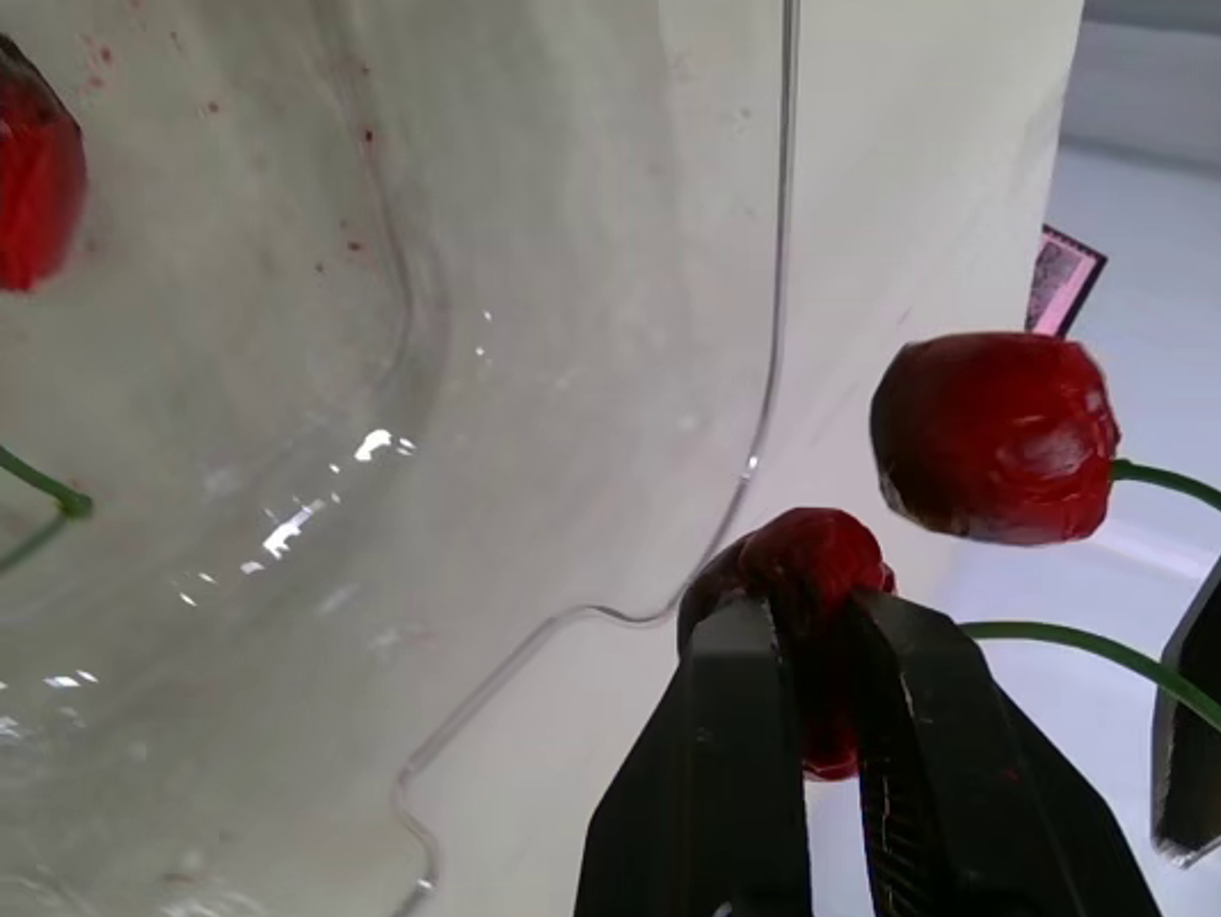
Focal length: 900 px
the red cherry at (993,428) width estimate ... 2.8 cm.
